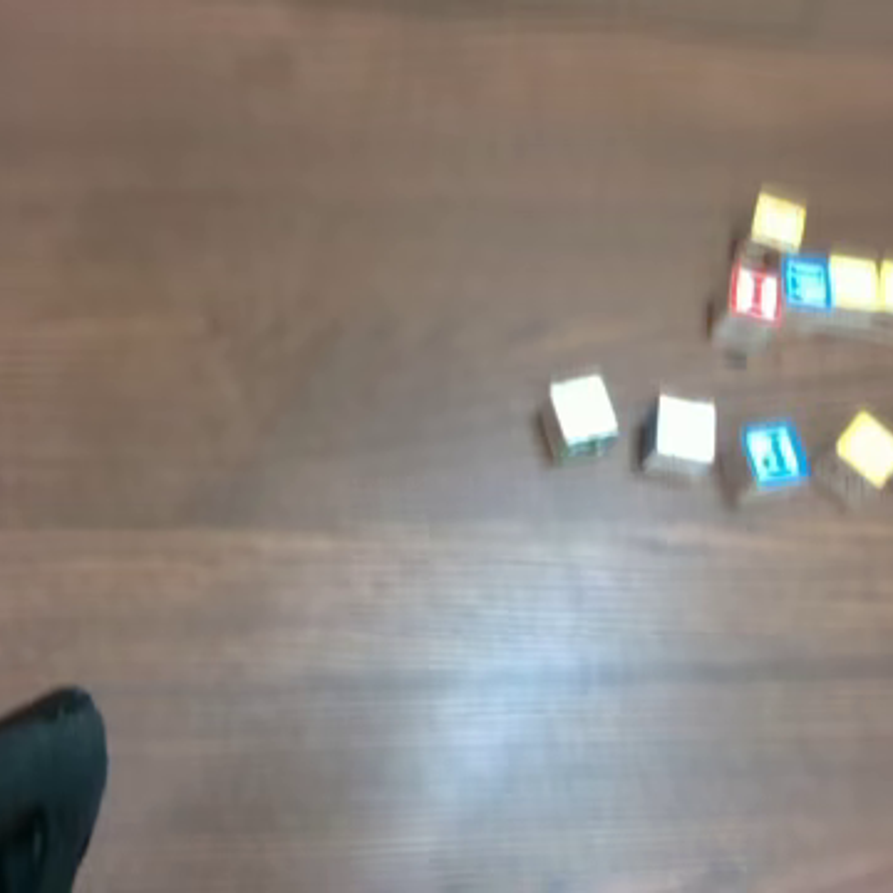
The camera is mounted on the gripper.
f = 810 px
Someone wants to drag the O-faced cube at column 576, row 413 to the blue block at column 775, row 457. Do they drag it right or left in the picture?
Right.
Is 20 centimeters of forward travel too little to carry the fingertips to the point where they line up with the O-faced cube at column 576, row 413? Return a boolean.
True
